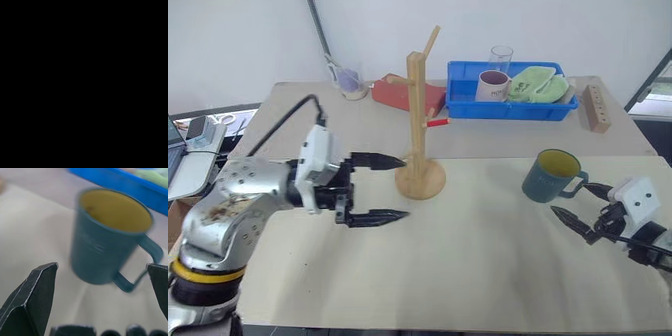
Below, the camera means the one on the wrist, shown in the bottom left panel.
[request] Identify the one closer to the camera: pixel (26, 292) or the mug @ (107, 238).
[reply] Pixel (26, 292) is nearer.
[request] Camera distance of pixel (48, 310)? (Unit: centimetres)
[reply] Around 7.9 centimetres.
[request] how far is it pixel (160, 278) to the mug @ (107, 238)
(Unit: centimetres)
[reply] Straight line: 4.9 centimetres.
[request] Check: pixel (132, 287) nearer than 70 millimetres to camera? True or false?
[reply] False
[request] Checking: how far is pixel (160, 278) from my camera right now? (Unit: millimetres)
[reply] I'd estimate 84 millimetres.
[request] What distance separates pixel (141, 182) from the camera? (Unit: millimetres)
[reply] Approximately 308 millimetres.
